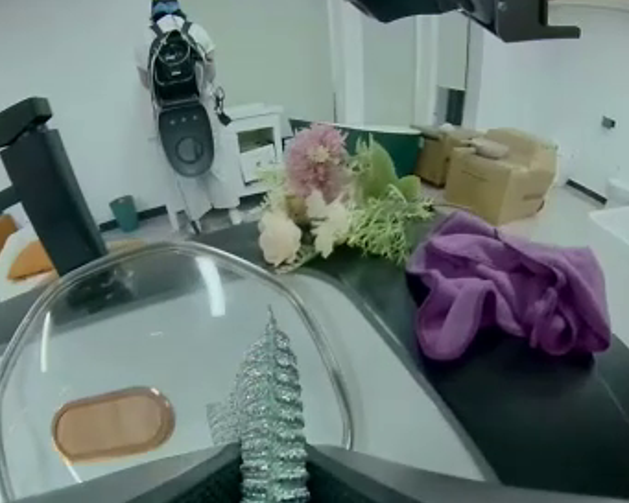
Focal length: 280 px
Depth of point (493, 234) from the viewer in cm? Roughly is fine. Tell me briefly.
Roughly 22 centimetres.
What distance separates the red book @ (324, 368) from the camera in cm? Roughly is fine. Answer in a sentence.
This photo doesn't show any red book.
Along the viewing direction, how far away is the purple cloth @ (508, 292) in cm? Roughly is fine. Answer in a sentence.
The purple cloth @ (508, 292) sits about 18 centimetres away.
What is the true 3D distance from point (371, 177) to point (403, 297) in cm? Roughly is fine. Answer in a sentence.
I get 11 centimetres.
